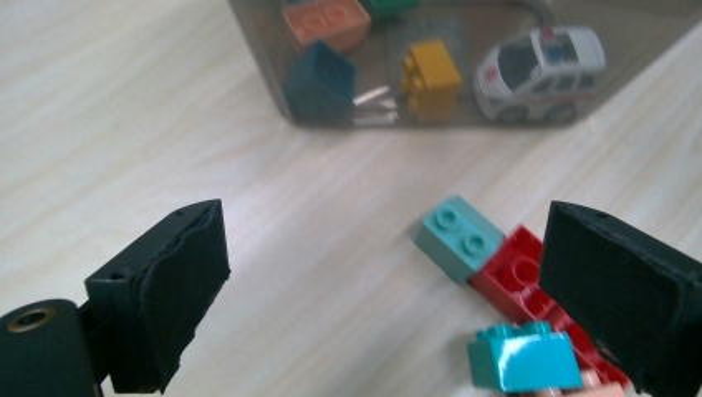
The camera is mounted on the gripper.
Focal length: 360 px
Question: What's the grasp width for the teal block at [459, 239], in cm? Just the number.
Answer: 3.2

